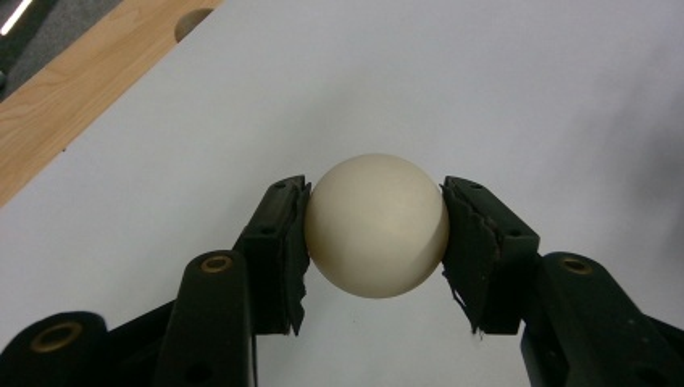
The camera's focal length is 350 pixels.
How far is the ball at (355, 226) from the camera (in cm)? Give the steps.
True span ≈ 3.7 cm
Endpoints: (305, 226), (447, 226)
Span in the image = 447 - 305 = 142 px
Depth = focal length × true span / span in the image = 350 × 3.7 / 142 = 9.1 cm
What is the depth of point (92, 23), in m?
1.106
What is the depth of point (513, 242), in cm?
7.1
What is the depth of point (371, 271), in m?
0.085
